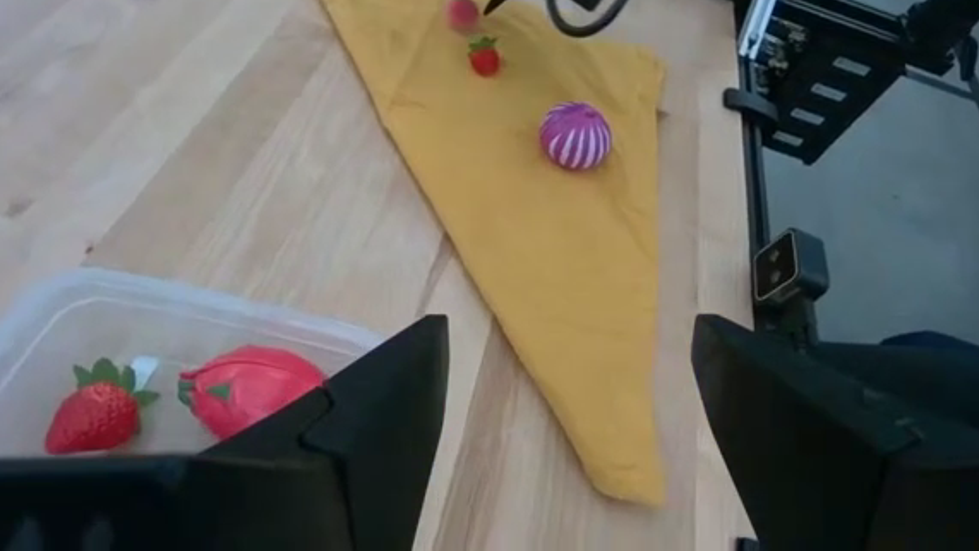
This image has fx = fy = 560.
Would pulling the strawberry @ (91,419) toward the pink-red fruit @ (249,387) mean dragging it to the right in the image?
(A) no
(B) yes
B
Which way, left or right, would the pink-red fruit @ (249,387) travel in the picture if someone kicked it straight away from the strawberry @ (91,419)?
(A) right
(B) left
A
